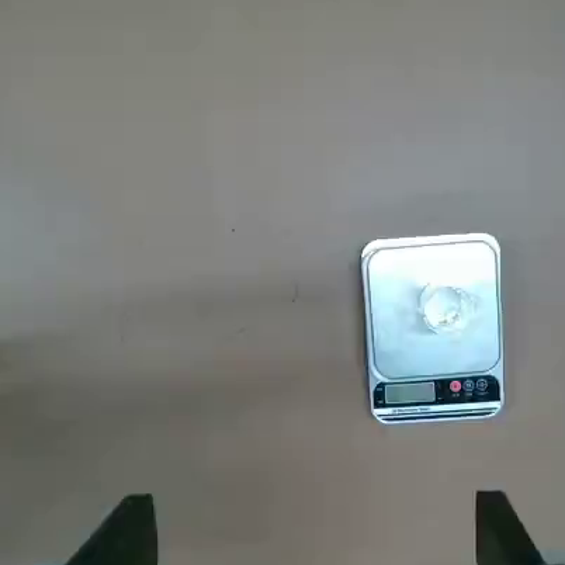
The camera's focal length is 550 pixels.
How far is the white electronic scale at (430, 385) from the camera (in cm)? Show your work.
Physical size ≈ 20.2 cm
Edge pixels: (429, 237), (439, 421)
Apparent size = √((439 − 429)² + (421 − 237)²) = 184 px
Depth = focal length × physical size / apparent size = 550 × 20.2 / 184 = 60.4 cm
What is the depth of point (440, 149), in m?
0.580
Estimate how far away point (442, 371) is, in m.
0.585
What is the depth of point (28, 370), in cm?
61.5
